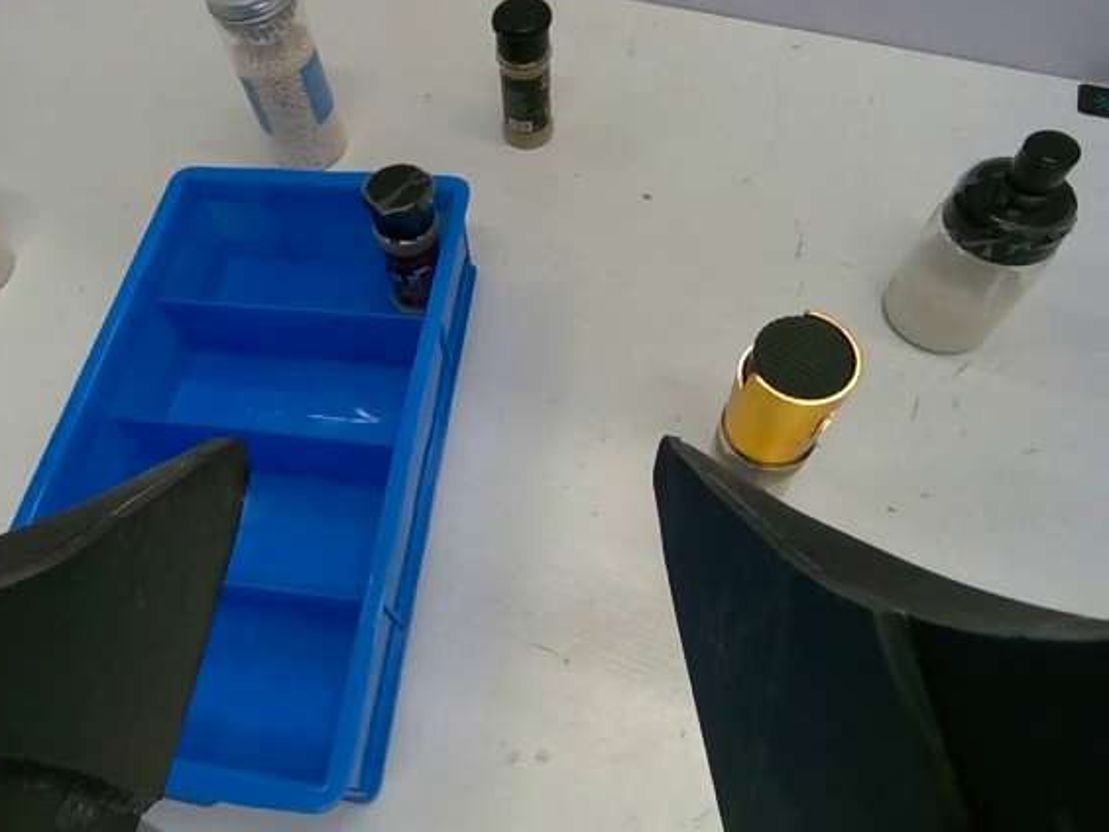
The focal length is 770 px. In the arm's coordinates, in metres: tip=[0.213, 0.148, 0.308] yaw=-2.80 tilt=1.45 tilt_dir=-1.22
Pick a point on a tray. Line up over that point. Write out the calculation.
Tray: at (107, 457)
Where the gripper would land: (529, 704)
Error right in the picture ≈ -0.235 m
Error up in the picture ≈ 0.126 m
Picture right, in the arm's axes = (cos(yaw), sin(yaw)) = (cos(-2.80), sin(-2.80)) = (-0.942, -0.335)
Picture up, in the arm's axes = (-sin(yaw), cos(yaw)) = (0.335, -0.942)
Move = error right × picture right + error up × picture up = -0.235 × (-0.942, -0.335) + 0.126 × (0.335, -0.942) = (0.264, -0.040) m
Target = tip + move = (0.213, 0.148) + (0.264, -0.040) = (0.477, 0.108) m
Distance to move = √(0.264² + (-0.040)²) = 0.267 m
Lined up before moving (within 0.02 m)? 0.267 ≥ 0.02, so no
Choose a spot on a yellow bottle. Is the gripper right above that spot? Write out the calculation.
Yellow bottle: at (789, 390)
Where the gripper would land: (529, 704)
Error right in the picture ≈ 0.109 m
Error up in the picture ≈ 0.082 m
Picture right, in the arm's axes = (cos(yaw), sin(yaw)) = (cos(-2.80), sin(-2.80)) = (-0.942, -0.335)
Picture up, in the arm's axes = (-sin(yaw), cos(yaw)) = (0.335, -0.942)
Move = error right × picture right + error up × picture up = 0.109 × (-0.942, -0.335) + 0.082 × (0.335, -0.942) = (-0.075, -0.114) m
Target = tip + move = (0.213, 0.148) + (-0.075, -0.114) = (0.138, 0.034) m
Distance to move = √((-0.075)² + (-0.114)²) = 0.136 m
Lined up (within 0.02 m)? 0.136 ≥ 0.02, so no
